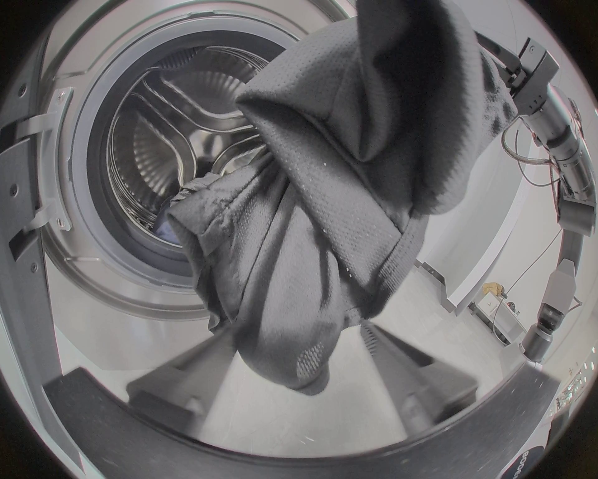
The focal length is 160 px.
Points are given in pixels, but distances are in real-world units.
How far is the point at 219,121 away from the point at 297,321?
43.9cm

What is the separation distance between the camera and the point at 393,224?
6.5 cm

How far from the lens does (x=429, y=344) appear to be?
2.318 ft

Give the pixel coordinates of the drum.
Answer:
(156, 144)

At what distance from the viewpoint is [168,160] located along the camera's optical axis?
29.8 centimetres

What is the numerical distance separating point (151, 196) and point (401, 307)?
1.382m

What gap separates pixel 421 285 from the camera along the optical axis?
4.790 ft

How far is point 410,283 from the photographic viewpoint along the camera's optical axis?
1389 millimetres

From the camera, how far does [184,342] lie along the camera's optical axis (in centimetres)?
24.5

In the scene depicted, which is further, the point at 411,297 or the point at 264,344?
the point at 411,297

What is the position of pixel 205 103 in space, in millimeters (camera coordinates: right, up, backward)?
(-213, 312, -268)

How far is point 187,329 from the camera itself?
230 mm

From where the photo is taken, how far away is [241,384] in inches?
12.95

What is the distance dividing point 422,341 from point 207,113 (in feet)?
4.536

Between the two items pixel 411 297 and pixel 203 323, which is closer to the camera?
pixel 203 323

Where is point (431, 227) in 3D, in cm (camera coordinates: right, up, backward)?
(186.5, 17.2, -186.7)

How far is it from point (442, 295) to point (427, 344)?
1.156m

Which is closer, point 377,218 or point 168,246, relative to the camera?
point 377,218
